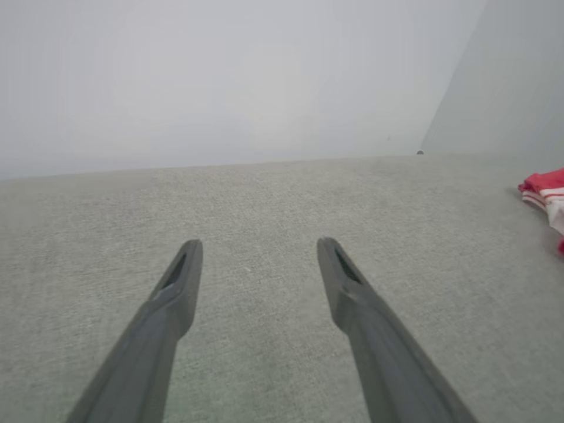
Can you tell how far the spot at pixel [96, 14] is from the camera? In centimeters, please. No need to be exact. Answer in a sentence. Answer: The distance from the camera to the spot at pixel [96, 14] is 33 centimeters.
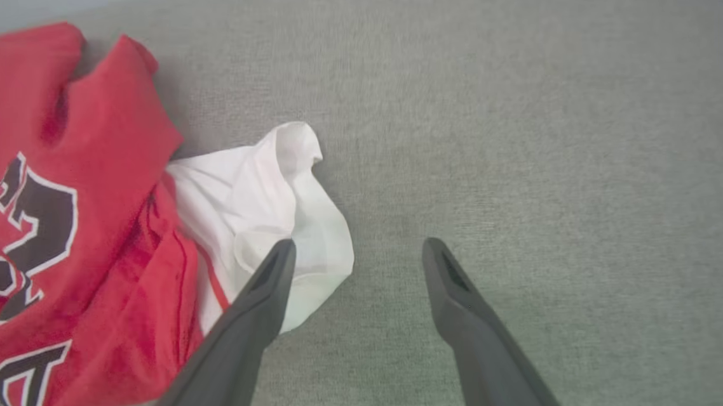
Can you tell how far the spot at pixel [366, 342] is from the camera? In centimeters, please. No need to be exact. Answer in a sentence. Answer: The distance from the camera to the spot at pixel [366, 342] is 16 centimeters.
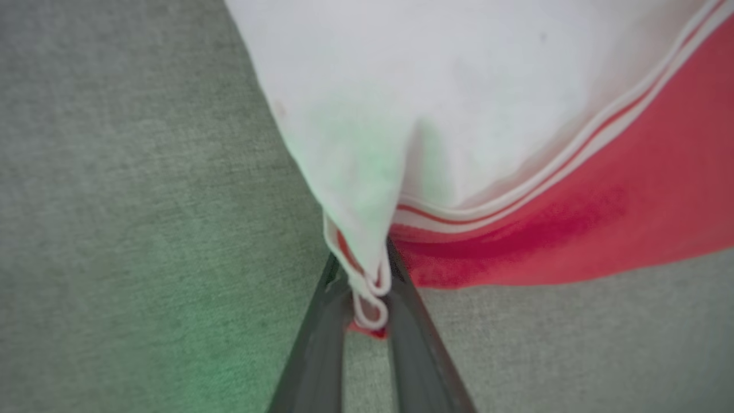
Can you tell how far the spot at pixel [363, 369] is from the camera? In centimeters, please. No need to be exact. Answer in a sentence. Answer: The distance from the camera to the spot at pixel [363, 369] is 9 centimeters.
